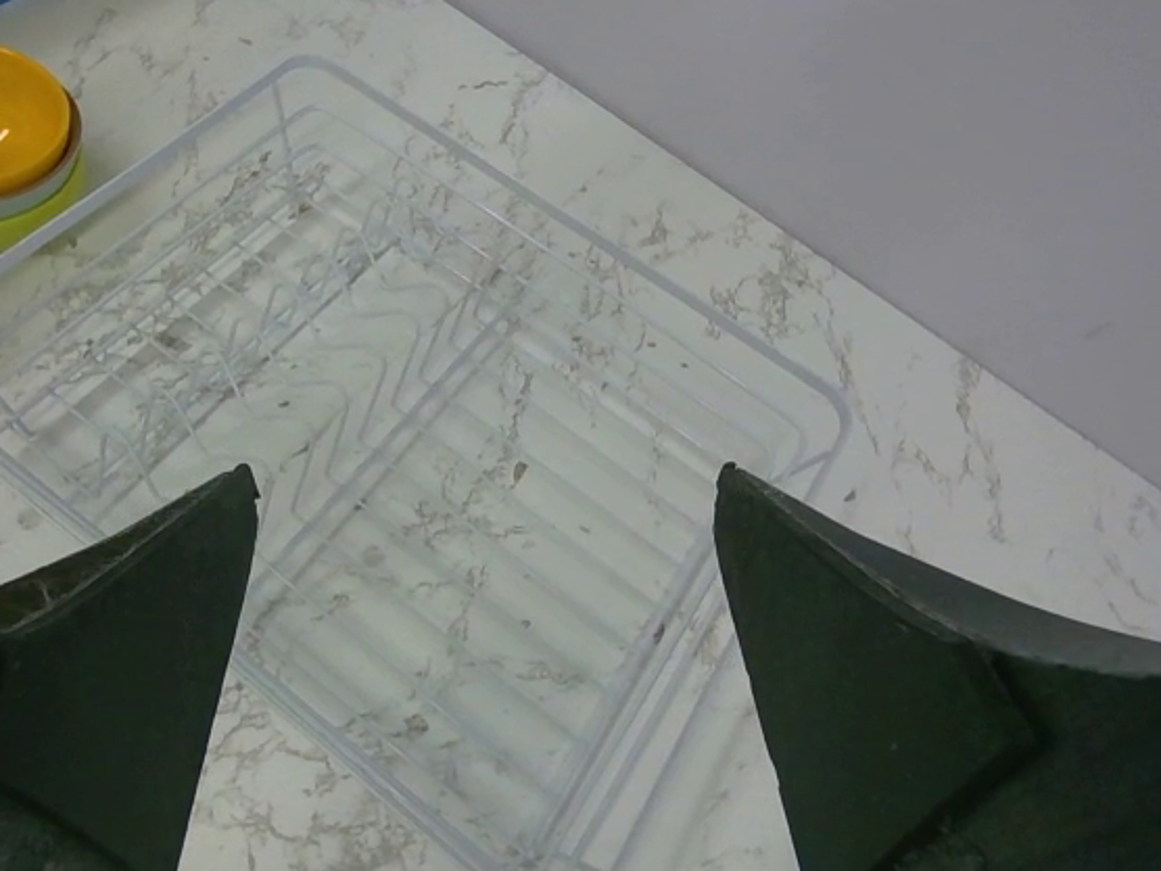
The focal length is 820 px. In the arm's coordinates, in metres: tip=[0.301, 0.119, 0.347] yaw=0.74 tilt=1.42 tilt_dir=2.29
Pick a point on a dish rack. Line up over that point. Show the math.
Dish rack: at (485, 416)
Going straight down, the gripper lands at: (381, 749)
Error right in the image ≈ 0.054 m
Error up in the image ≈ 0.201 m
Image right, in the arm's axes = (cos(yaw), sin(yaw)) = (cos(0.74), sin(0.74)) = (0.738, 0.674)
Image up, in the arm's axes = (-sin(yaw), cos(yaw)) = (-0.674, 0.738)
Move = error right × image right + error up × image up = 0.054 × (0.738, 0.674) + 0.201 × (-0.674, 0.738) = (-0.096, 0.185) m
Goal = tip + move = (0.301, 0.119) + (-0.096, 0.185) = (0.205, 0.304) m
Distance to move = √((-0.096)² + 0.185²) = 0.208 m
Already lined up (within 0.02 m)? 0.208 ≥ 0.02, so no
